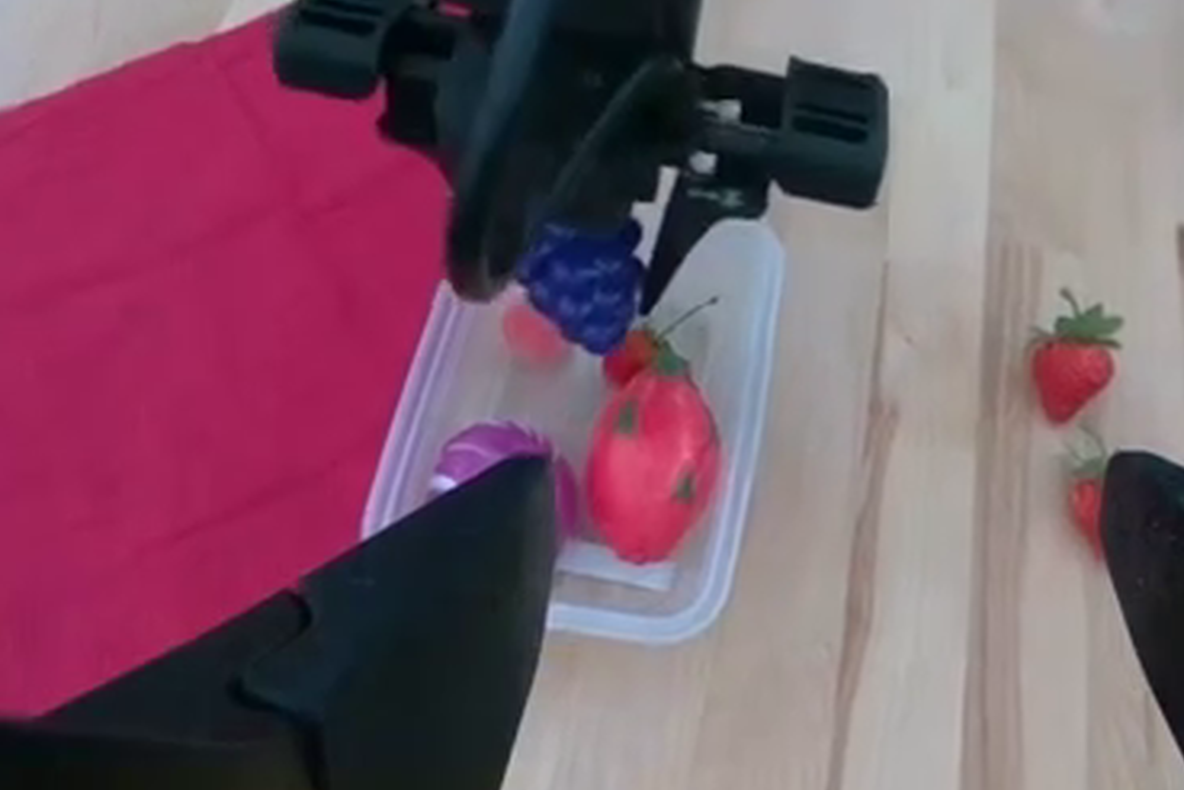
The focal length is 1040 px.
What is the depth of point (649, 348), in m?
0.39
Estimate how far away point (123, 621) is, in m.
0.35
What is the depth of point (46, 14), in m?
0.48
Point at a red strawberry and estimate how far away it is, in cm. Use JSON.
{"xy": [1073, 348], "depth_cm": 43.0}
